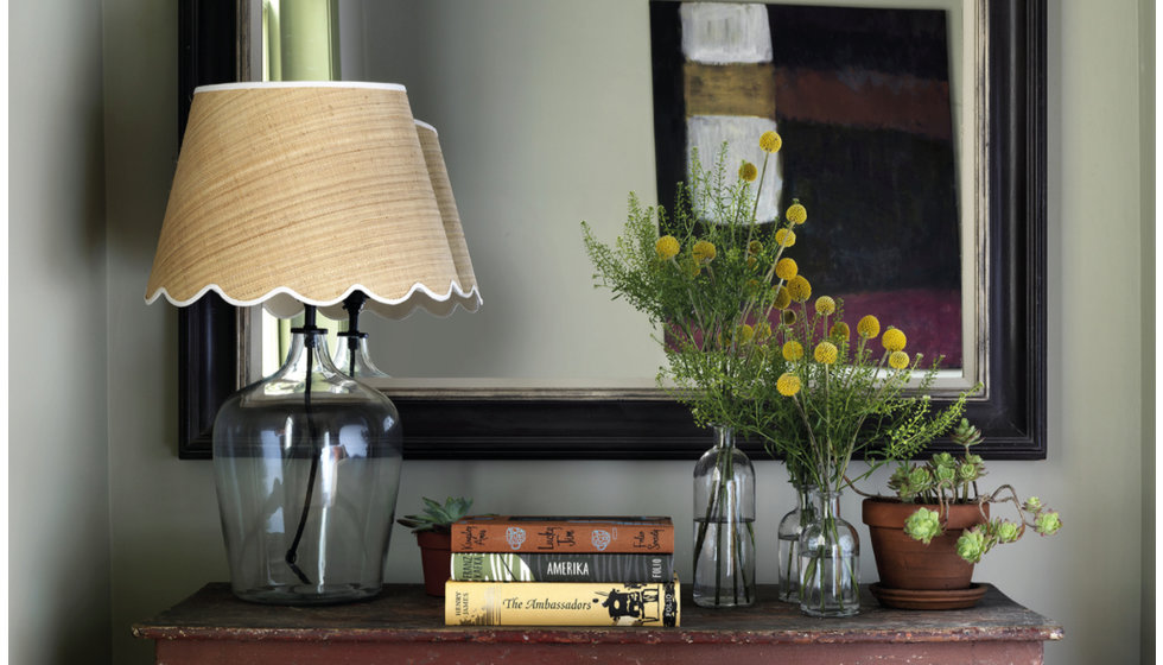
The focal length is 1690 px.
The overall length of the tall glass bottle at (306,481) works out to 0.25 meters.
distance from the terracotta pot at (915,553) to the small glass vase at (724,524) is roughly 0.17 meters
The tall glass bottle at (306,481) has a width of 0.17 meters.
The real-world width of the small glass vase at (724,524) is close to 0.05 meters.
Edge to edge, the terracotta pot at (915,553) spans 0.10 meters.
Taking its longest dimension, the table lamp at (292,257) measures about 0.45 meters.
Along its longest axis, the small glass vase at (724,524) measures 0.16 meters.
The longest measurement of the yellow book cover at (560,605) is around 0.20 meters.
